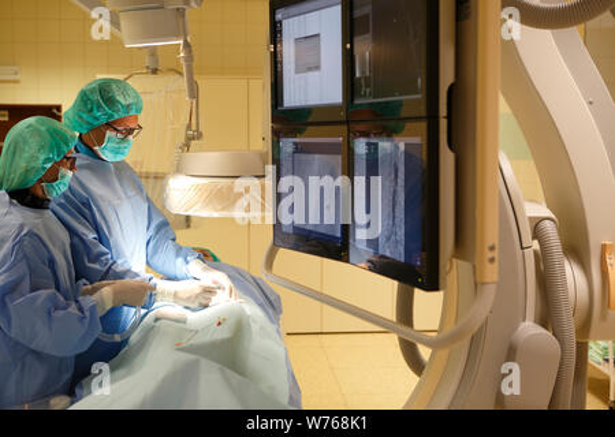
The z-distance from the camera to the surgical mask at [114, 148] is 3.27 m.
In real life, the green surgical cap at [103, 104] is about 0.27 m long.
From the green surgical cap at [103, 104] to the surgical glove at [118, 294] it is 0.72 m.
The surgeon wearing glasses at [123, 216] appears at a camera distance of 3.26 m.
